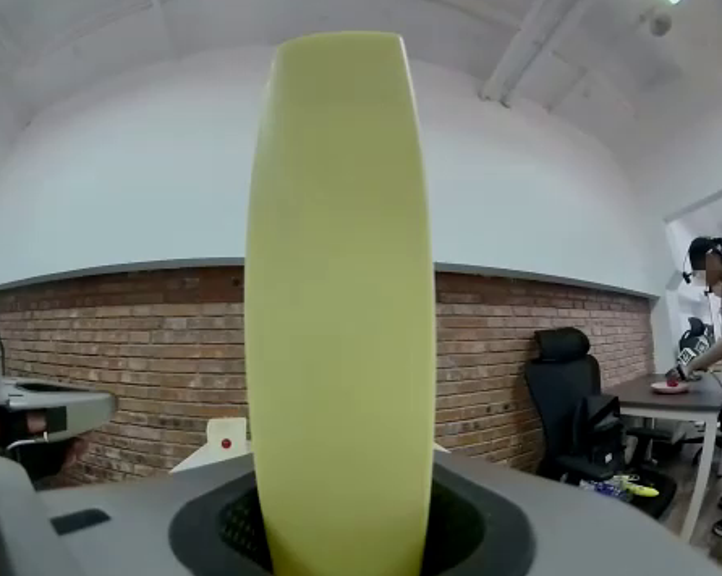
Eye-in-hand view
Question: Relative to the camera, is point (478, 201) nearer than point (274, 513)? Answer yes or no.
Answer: no

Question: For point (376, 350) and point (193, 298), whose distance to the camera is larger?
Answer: point (193, 298)

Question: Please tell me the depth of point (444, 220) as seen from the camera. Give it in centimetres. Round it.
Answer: 103 centimetres

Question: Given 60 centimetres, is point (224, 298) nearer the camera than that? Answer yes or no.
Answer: no

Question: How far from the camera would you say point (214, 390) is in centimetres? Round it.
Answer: 80 centimetres

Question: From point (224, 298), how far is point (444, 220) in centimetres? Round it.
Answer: 97 centimetres

